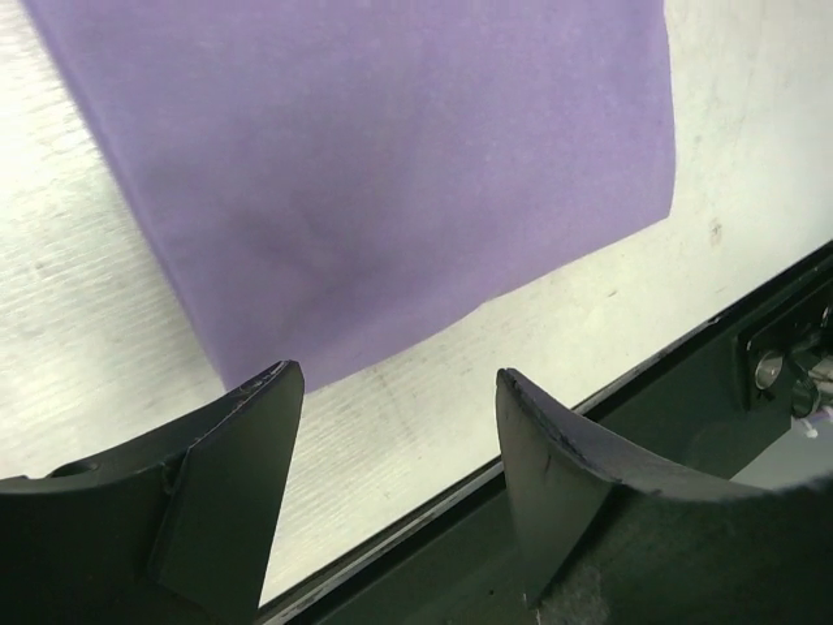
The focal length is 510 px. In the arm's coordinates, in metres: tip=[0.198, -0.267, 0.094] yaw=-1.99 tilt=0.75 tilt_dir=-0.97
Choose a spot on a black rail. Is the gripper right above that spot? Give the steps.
Black rail: pixel (677, 391)
Where the gripper would land: (320, 312)
Offset right in the image ~ 0.240 m
Offset up in the image ~ -0.079 m
Image right, in the arm's axes = (cos(yaw), sin(yaw)) = (cos(-1.99), sin(-1.99)) = (-0.407, -0.913)
Image up, in the arm's axes = (-sin(yaw), cos(yaw)) = (0.913, -0.407)
Move = offset right * image right + offset up * image up = 0.240 * (-0.407, -0.913) + (-0.079) * (0.913, -0.407) = (-0.170, -0.187) m
Target = tip + move = (0.198, -0.267) + (-0.170, -0.187) = (0.028, -0.454) m
Distance to move = sqrt((-0.170)**2 + (-0.187)**2) = 0.253 m
Lined up (within 0.02 m)? 0.253 >= 0.02, so no
